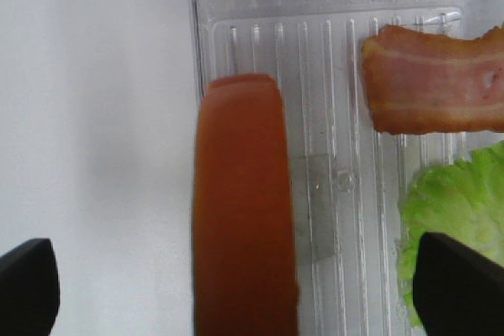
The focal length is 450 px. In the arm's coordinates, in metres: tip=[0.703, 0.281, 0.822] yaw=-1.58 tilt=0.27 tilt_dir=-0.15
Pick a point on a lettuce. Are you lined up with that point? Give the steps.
Lettuce: pixel (473, 201)
Where the gripper would land: (236, 267)
Error right in the image ≈ 0.113 m
Error up in the image ≈ 0.001 m
Image right, in the arm's axes = (cos(yaw), sin(yaw)) = (cos(-1.58), sin(-1.58)) = (-0.009, -1.000)
Image up, in the arm's axes = (-sin(yaw), cos(yaw)) = (1.000, -0.009)
Move = error right × image right + error up × image up = 0.113 × (-0.009, -1.000) + 0.001 × (1.000, -0.009) = (0.000, -0.113) m
Target = tip + move = (0.703, 0.281) + (0.000, -0.113) = (0.703, 0.168) m
Distance to move = √(0.000² + (-0.113)²) = 0.113 m
Lined up (within 0.02 m)? 0.113 ≥ 0.02, so no
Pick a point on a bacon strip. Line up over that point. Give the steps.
Bacon strip: pixel (429, 83)
Where the gripper would land: (236, 267)
Error right in the image ≈ 0.093 m
Error up in the image ≈ 0.055 m
Image right, in the arm's axes = (cos(yaw), sin(yaw)) = (cos(-1.58), sin(-1.58)) = (-0.009, -1.000)
Image up, in the arm's axes = (-sin(yaw), cos(yaw)) = (1.000, -0.009)
Move = error right × image right + error up × image up = 0.093 × (-0.009, -1.000) + 0.055 × (1.000, -0.009) = (0.054, -0.093) m
Target = tip + move = (0.703, 0.281) + (0.054, -0.093) = (0.757, 0.188) m
Distance to move = √(0.054² + (-0.093)²) = 0.108 m
Lined up to begin with (within 0.02 m)? 0.108 ≥ 0.02, so no
